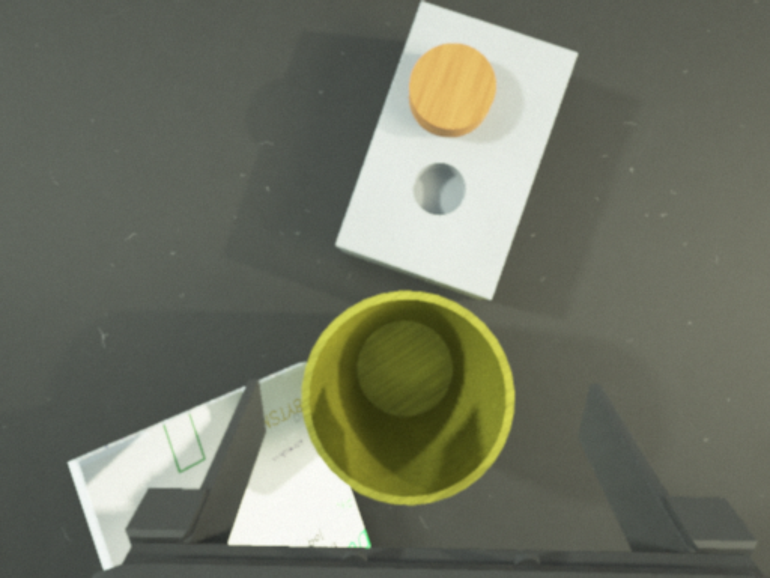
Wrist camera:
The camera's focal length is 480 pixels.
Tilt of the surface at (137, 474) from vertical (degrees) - 37°
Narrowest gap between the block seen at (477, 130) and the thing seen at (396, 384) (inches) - 0.5 in
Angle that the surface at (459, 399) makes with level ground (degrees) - 81°
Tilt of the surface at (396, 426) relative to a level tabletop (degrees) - 80°
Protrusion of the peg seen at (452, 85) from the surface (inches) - 0.5 in
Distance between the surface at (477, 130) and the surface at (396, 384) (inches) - 5.3 in
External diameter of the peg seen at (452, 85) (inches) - 1.5 in
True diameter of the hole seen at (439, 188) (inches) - 1.0 in
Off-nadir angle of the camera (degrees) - 2°
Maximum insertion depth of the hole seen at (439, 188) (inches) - 0.4 in
